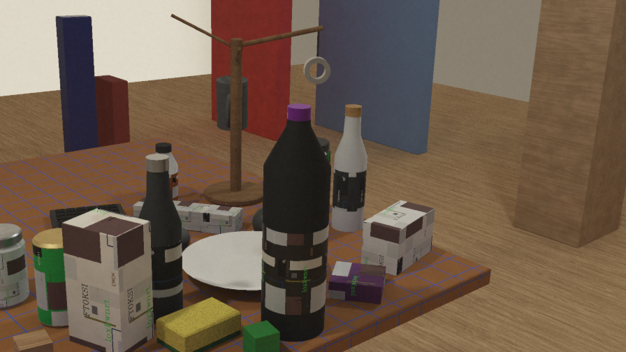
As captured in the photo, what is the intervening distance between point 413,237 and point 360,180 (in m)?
0.175

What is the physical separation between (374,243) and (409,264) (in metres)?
0.075

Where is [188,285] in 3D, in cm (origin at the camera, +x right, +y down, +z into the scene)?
(-19.0, 16.8, 113.9)

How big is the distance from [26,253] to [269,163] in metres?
0.527

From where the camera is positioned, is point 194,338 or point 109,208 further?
point 109,208

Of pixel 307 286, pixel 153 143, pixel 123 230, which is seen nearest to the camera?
pixel 123 230

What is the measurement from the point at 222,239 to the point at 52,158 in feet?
2.235

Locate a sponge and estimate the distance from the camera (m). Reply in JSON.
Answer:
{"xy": [198, 327], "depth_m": 0.950}

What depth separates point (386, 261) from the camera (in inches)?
47.22

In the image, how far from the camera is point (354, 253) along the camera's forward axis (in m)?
1.277

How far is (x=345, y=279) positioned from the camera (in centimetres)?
111.2

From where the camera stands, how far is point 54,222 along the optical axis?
1327mm

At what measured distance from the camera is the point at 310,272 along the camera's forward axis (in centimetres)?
96.5

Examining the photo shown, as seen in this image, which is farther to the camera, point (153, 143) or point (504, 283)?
point (504, 283)

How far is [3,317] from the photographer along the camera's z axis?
1.024 metres

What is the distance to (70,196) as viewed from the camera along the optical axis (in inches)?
59.05

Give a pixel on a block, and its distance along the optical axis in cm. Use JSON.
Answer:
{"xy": [260, 337], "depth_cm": 93.0}

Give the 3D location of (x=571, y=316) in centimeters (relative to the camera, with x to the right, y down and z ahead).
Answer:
(85.2, 46.1, 244.2)

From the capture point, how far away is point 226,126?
153.3 centimetres

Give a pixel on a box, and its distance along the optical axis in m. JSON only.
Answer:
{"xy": [397, 236], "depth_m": 1.176}
